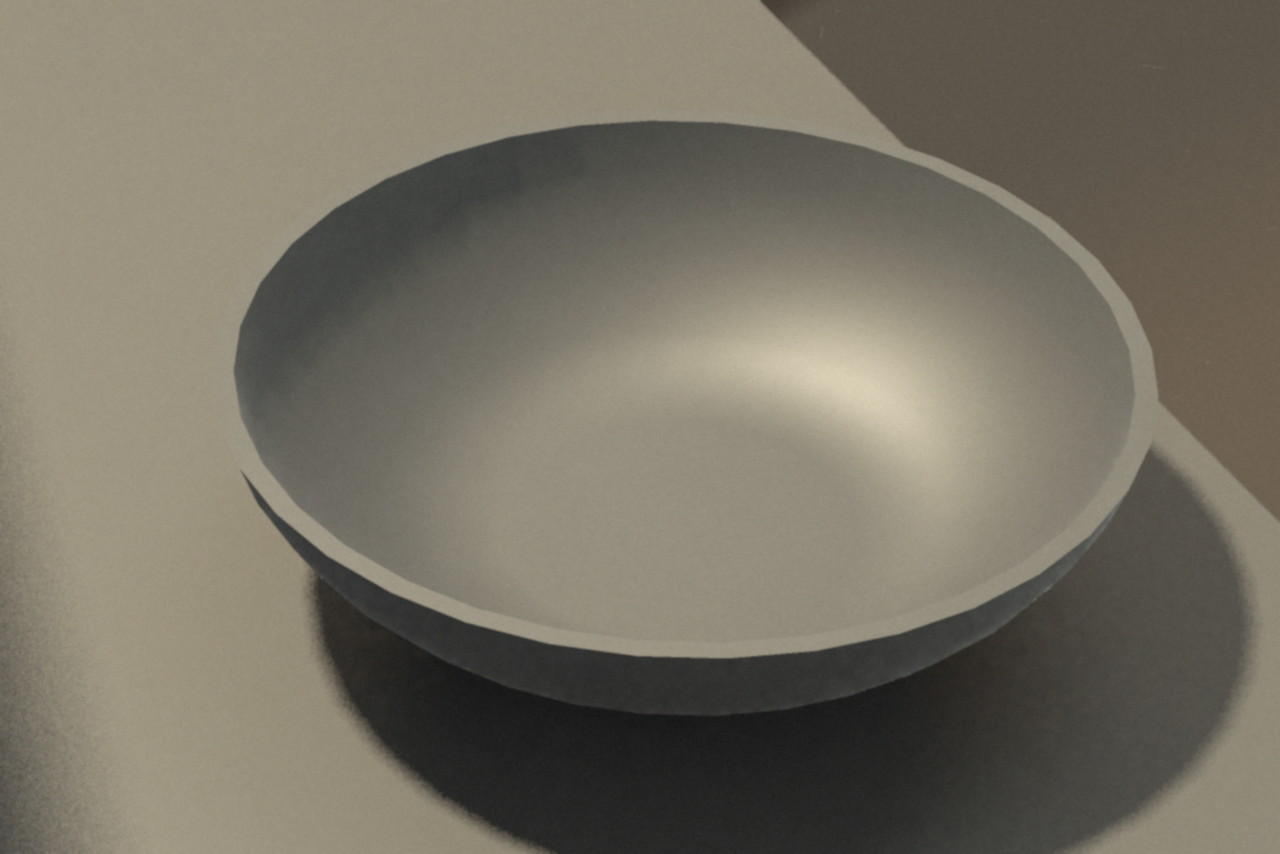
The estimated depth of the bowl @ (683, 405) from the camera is 61.3cm.
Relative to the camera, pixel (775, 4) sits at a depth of 246.2cm.
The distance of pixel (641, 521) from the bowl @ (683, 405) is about 2.8cm.
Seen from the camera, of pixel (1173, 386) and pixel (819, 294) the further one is pixel (1173, 386).
